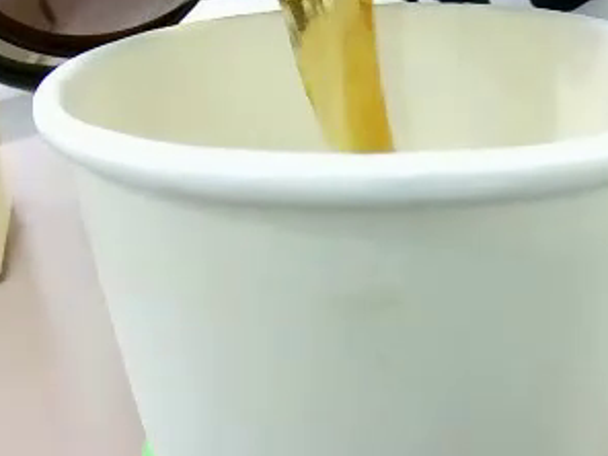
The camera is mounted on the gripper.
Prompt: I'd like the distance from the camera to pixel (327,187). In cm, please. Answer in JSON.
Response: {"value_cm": 5.6}

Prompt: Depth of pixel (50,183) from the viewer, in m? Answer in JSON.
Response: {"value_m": 0.651}

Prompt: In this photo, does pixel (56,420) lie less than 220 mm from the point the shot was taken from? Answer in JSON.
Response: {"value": false}

